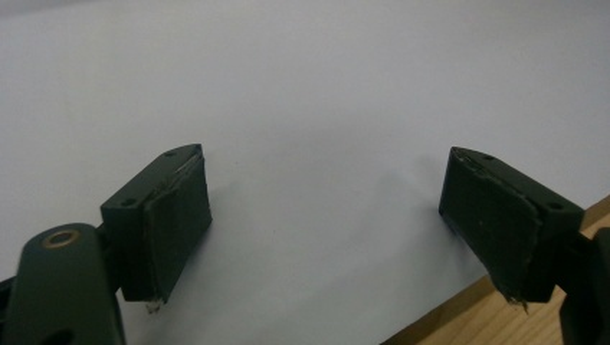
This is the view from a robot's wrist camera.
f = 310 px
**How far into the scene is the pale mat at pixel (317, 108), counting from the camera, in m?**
0.132 m

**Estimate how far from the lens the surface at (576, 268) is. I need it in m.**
0.058 m

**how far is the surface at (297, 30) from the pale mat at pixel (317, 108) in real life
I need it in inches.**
2.3 in

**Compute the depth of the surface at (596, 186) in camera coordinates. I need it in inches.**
4.5 in

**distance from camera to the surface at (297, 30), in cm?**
16.4 cm

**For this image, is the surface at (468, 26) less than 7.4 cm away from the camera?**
no

